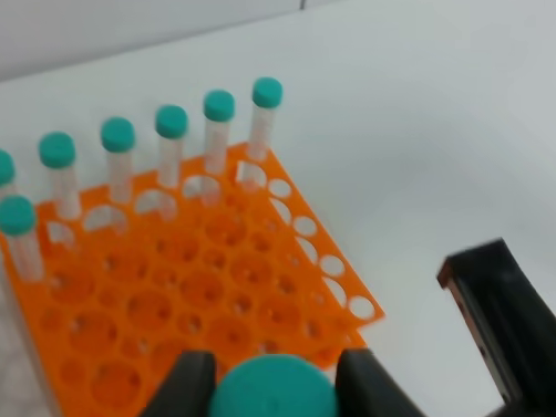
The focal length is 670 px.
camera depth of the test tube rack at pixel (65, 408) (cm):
36.7
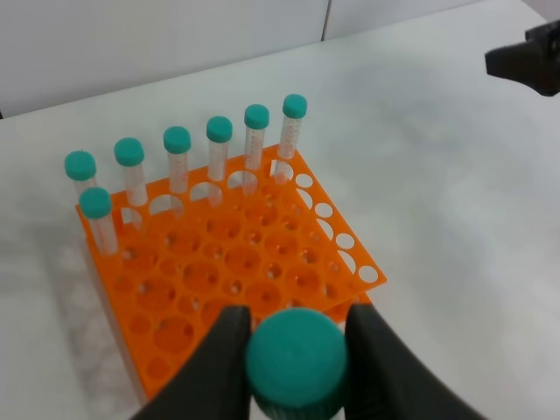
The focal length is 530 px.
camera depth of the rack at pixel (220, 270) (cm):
42.2
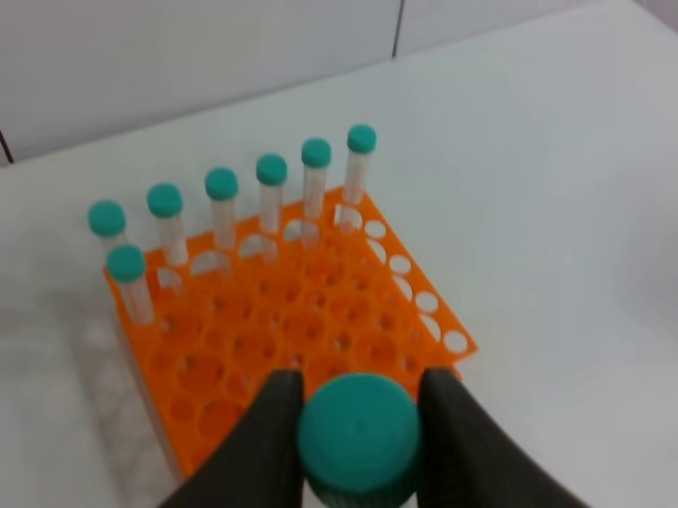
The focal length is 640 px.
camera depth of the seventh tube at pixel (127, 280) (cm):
35.9
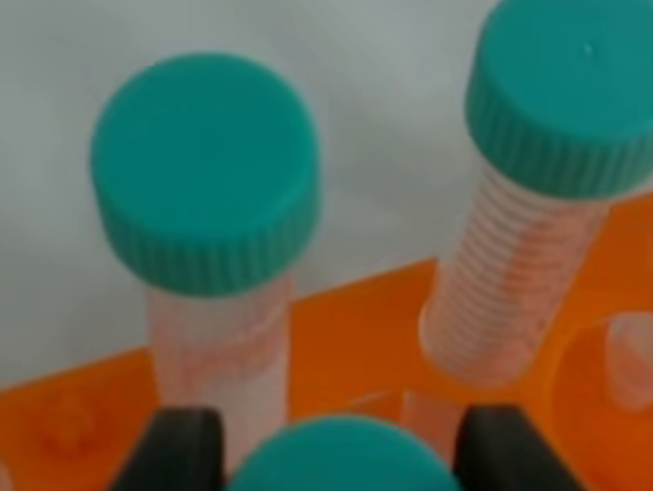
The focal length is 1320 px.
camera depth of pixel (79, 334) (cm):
26.1
